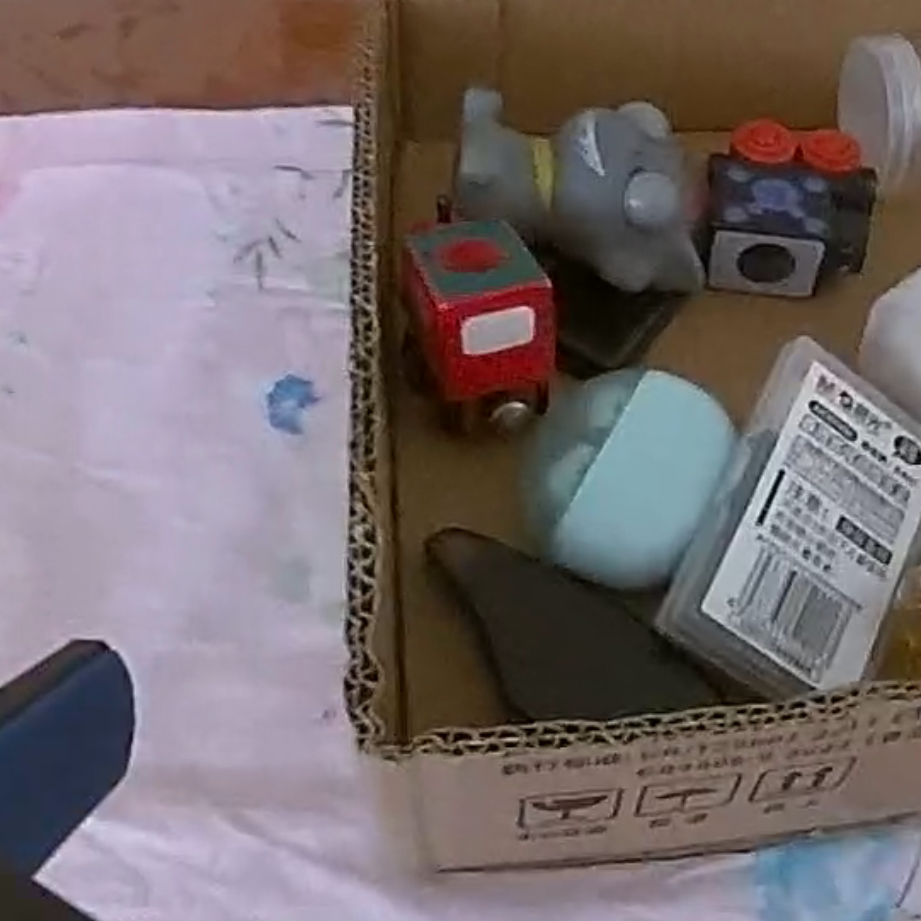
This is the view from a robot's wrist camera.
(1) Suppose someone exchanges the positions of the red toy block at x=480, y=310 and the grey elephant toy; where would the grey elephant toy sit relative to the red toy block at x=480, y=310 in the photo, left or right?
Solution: left
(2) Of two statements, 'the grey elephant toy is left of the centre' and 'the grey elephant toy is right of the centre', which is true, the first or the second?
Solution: the second
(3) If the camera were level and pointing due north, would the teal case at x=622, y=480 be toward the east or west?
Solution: east
